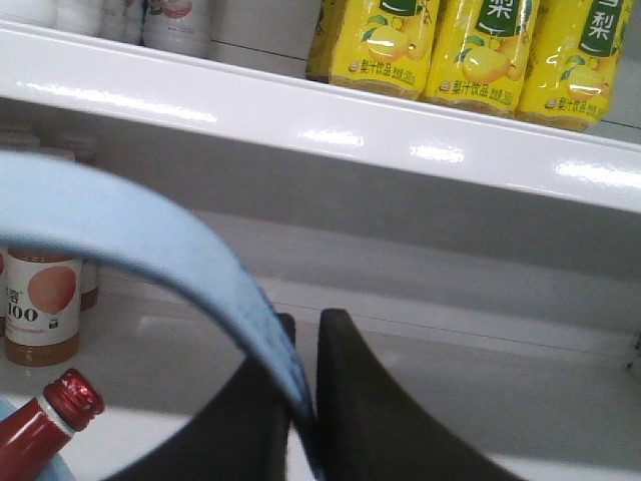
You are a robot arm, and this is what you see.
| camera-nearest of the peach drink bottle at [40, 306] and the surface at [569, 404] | peach drink bottle at [40, 306] |
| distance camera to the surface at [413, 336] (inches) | 25.8 |
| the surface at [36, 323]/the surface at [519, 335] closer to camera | surface at [36, 323] |
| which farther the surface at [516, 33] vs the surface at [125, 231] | surface at [516, 33] |
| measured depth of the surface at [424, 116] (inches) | 9.3 |
